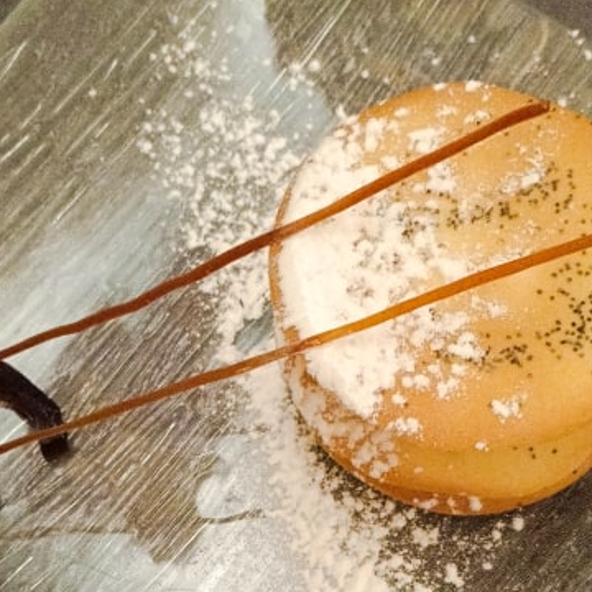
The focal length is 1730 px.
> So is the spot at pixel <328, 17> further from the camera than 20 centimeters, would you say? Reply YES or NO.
YES
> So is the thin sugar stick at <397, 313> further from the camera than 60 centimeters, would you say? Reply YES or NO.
NO
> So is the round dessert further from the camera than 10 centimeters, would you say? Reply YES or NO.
YES
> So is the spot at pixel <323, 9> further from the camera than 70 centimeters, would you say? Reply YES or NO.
NO
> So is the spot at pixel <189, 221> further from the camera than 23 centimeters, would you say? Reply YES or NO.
YES
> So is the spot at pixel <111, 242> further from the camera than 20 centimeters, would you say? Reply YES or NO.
YES
